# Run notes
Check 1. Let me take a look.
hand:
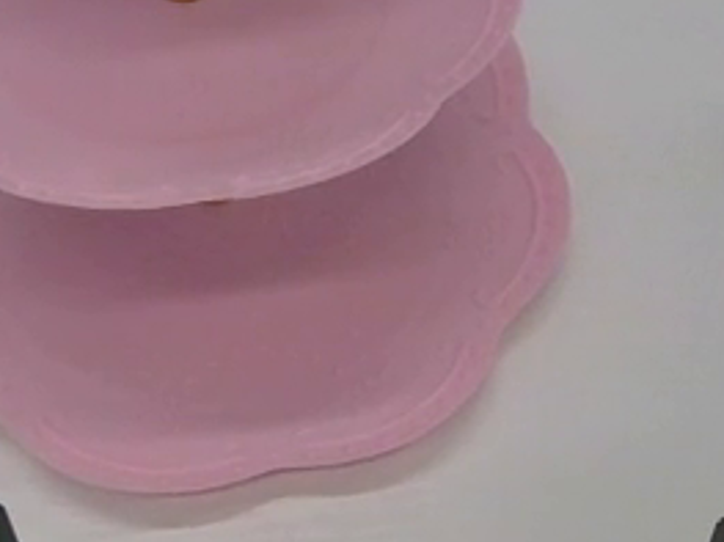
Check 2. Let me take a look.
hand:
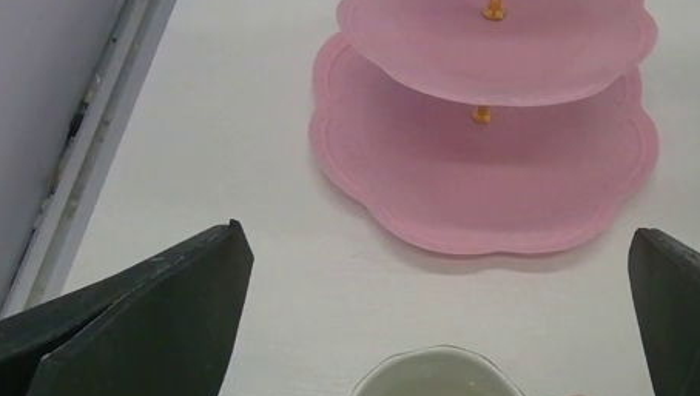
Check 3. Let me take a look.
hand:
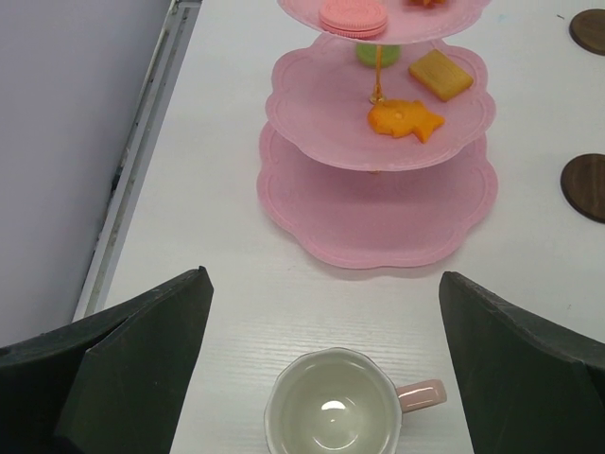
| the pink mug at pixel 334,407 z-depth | 28.5 centimeters |
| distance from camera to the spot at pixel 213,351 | 38.5 centimeters |
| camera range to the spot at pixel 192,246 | 43.6 centimeters |
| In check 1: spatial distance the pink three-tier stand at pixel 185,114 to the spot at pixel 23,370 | 12.0 centimeters |
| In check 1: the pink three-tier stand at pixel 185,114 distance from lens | 34.7 centimeters |
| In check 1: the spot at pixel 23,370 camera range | 41.1 centimeters |
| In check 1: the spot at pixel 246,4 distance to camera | 37.5 centimeters |
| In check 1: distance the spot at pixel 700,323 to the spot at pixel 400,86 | 17.2 centimeters |
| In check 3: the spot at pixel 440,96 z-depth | 35.8 centimeters |
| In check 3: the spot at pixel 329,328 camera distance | 38.3 centimeters |
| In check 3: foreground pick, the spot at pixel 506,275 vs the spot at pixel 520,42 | the spot at pixel 506,275 |
